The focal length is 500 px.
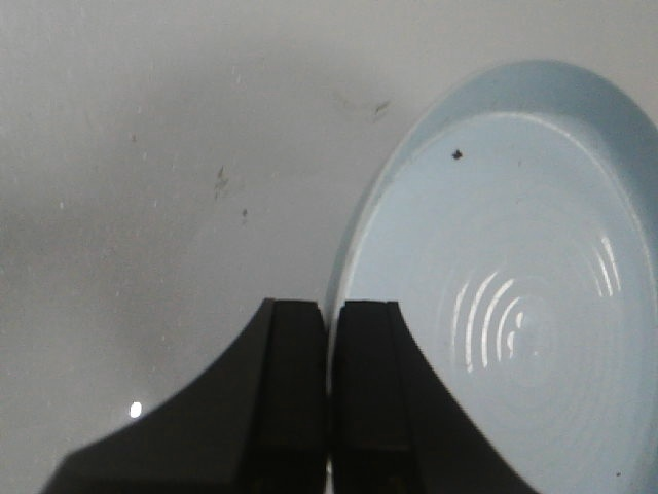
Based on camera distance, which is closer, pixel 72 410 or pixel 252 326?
pixel 252 326

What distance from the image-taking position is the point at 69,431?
171mm

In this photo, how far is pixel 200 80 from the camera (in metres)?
0.206

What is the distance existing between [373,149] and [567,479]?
5.95 inches

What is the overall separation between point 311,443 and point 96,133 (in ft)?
0.503

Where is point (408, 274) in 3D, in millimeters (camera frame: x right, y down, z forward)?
(23, 15, 146)

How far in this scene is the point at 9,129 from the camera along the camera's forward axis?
0.569 ft

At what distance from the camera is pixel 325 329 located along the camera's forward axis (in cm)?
10.6

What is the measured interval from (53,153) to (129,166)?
2.5 centimetres

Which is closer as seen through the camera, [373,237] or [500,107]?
[373,237]

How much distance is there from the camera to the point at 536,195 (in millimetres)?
170

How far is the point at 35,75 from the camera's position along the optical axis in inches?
7.05

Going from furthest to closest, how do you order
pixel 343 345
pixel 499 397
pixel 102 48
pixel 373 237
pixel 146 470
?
1. pixel 102 48
2. pixel 499 397
3. pixel 373 237
4. pixel 343 345
5. pixel 146 470

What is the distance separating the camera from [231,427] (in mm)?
73

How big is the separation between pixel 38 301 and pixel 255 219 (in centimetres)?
8.2

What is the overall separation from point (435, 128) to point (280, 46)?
10.4 centimetres

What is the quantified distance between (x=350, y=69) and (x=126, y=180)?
0.114m

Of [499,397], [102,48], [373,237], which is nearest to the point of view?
[373,237]

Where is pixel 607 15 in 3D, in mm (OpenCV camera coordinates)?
(184, -138, 338)

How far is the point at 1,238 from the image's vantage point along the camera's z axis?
6.65 inches

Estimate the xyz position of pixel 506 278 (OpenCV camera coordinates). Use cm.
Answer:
(5.7, 1.7, 16.3)

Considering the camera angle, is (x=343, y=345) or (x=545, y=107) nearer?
(x=343, y=345)

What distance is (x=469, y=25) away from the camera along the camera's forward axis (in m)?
0.279
